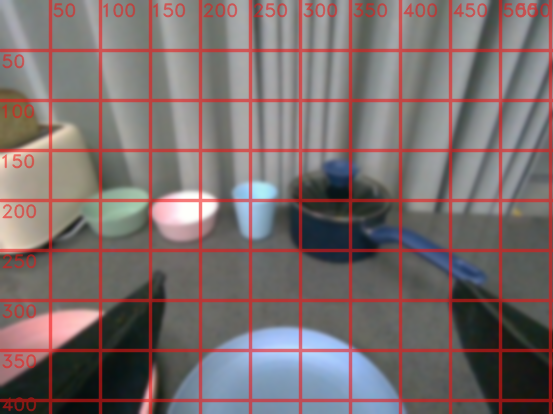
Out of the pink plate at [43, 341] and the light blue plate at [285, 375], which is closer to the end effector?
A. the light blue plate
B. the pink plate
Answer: A
